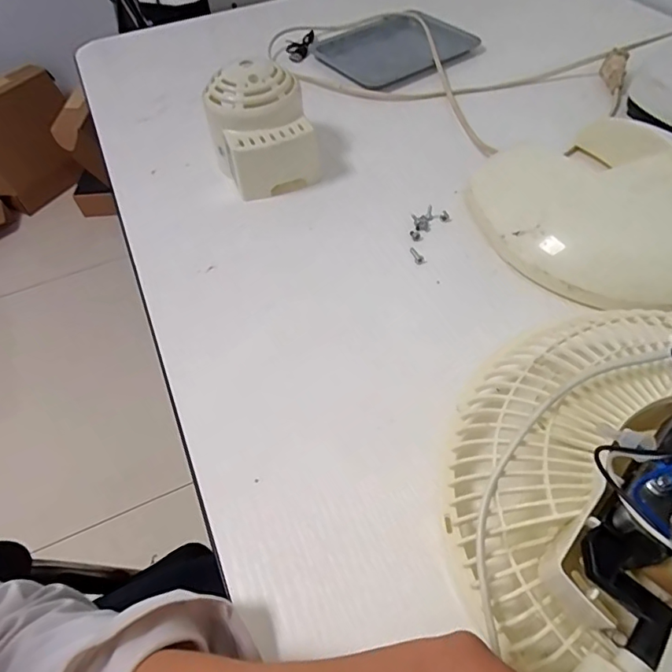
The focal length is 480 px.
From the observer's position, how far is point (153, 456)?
1.664m

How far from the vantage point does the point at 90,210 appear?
147.0cm

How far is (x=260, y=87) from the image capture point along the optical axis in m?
0.382

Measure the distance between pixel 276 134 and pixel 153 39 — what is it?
15.63 inches

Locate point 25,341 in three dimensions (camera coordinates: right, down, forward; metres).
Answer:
(-0.919, 0.015, 1.411)

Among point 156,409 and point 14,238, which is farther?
point 156,409

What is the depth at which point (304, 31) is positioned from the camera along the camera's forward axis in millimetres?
588

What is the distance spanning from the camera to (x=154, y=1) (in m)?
0.713

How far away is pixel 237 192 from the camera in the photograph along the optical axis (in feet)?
1.359

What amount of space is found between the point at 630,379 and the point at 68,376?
1618 mm

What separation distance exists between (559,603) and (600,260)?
222 mm

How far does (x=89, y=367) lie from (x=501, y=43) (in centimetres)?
143.4

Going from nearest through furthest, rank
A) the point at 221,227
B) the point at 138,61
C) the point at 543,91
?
1. the point at 221,227
2. the point at 543,91
3. the point at 138,61

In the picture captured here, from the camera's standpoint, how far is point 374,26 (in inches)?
23.38

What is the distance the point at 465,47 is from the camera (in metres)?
0.552

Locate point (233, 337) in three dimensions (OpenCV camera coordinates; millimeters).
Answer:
(-94, 2, 435)

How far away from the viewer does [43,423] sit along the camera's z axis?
153.2 centimetres

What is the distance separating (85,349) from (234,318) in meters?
1.265

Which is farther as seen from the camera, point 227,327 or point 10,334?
point 10,334

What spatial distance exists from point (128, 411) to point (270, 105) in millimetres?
1471

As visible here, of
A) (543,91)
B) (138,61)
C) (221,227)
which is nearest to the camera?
(221,227)

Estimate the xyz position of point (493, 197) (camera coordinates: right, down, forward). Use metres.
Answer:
(0.123, -0.108, 0.371)

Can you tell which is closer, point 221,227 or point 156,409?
point 221,227
